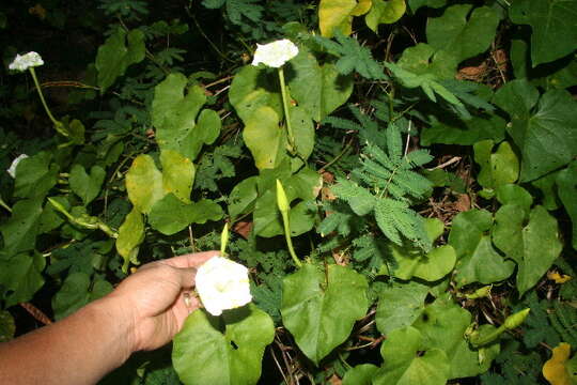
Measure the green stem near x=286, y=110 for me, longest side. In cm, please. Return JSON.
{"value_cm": 11.6}
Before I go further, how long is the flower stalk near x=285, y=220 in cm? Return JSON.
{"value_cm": 10.6}
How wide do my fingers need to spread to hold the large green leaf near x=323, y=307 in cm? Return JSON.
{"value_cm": 10.3}
